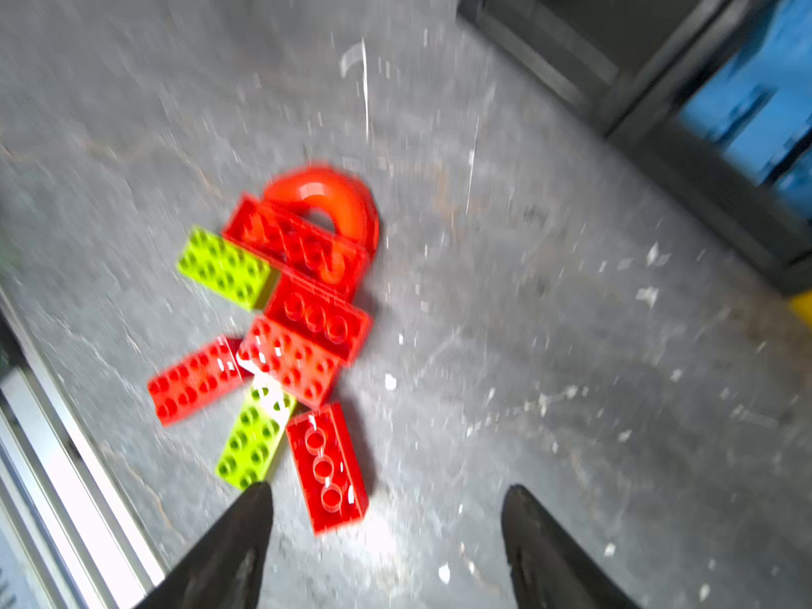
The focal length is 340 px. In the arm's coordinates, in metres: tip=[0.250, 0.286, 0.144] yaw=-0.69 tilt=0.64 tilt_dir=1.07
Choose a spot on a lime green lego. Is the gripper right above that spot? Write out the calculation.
Lime green lego: at (217, 263)
Where the gripper would land: (412, 421)
Offset right in the picture ≈ -0.130 m
Offset up in the picture ≈ 0.099 m
Picture right, in the arm's axes = (cos(yaw), sin(yaw)) = (cos(-0.69), sin(-0.69)) = (0.771, -0.637)
Picture up, in the arm's axes = (-sin(yaw), cos(yaw)) = (0.637, 0.771)
Move = offset right × picture right + offset up × picture up = -0.130 × (0.771, -0.637) + 0.099 × (0.637, 0.771) = (-0.037, 0.159) m
Goal = tip + move = (0.250, 0.286) + (-0.037, 0.159) = (0.213, 0.445) m
Distance to move = √((-0.037)² + 0.159²) = 0.163 m
Lined up (within 0.02 m)? 0.163 ≥ 0.02, so no
